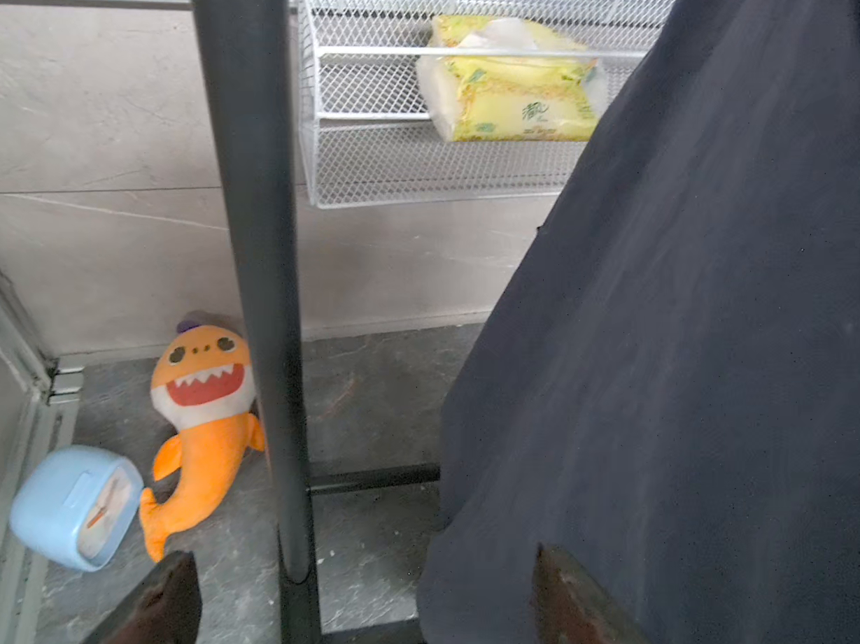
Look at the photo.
Grasp planning: width of the blue clock?
a) 4.2 inches
b) 8.1 inches
Answer: a) 4.2 inches
Seen from the camera, which is farther off, the plush shark or the blue clock?
a) the blue clock
b) the plush shark
Answer: b) the plush shark
